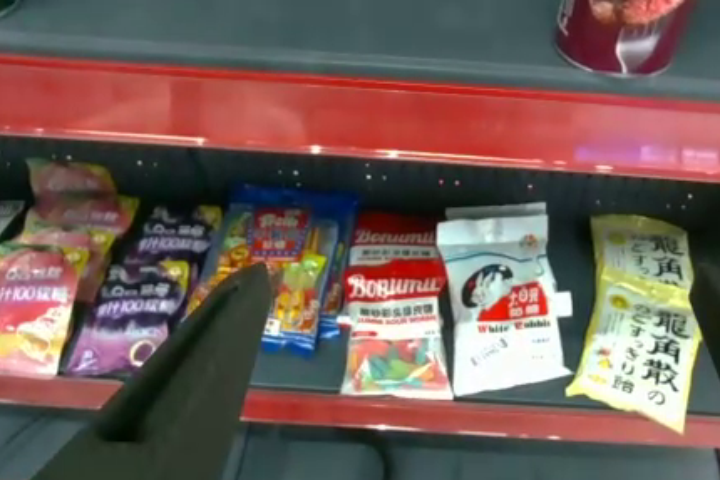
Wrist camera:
[request] Measuring each object's horizontal distance from the right edge of the image, which is farther, the yellow packet @ [642, 342] or the white packet @ [493, 250]?
[reply] the white packet
[request] In the camera image, the white packet @ [493, 250] is present on which side of the yellow packet @ [642, 342]: left or right?
[reply] left
[request] If a banner gradually covered the image from the bottom up, which of the yellow packet @ [642, 342] or the white packet @ [493, 250] would be hidden first?
[reply] the yellow packet
